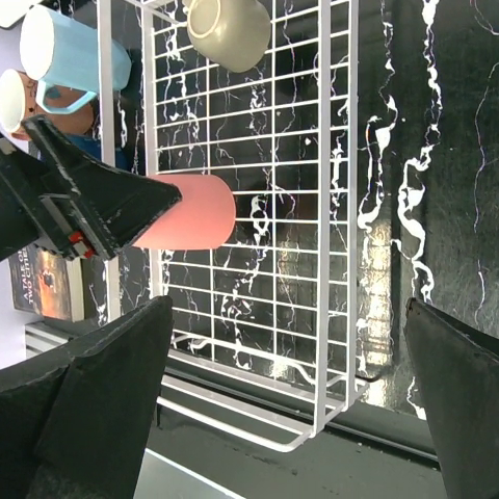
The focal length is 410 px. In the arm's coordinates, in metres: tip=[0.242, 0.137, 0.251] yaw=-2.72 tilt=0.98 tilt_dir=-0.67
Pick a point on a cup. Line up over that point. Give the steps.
Cup: pixel (228, 30)
Spot straight below the gripper: (449, 266)
Error right in the image ≈ -0.157 m
Error up in the image ≈ 0.203 m
Image right, in the arm's axes = (cos(yaw), sin(yaw)) = (cos(-2.72), sin(-2.72)) = (-0.912, -0.409)
Image up, in the arm's axes = (-sin(yaw), cos(yaw)) = (0.409, -0.912)
Move = error right × image right + error up × image up = -0.157 × (-0.912, -0.409) + 0.203 × (0.409, -0.912) = (0.226, -0.121) m
New position = tip + move = (0.242, 0.137) + (0.226, -0.121) = (0.468, 0.016) m
Length of the move = √(0.226² + (-0.121)²) = 0.256 m
Lined up already (within 0.02 m)? 0.256 ≥ 0.02, so no
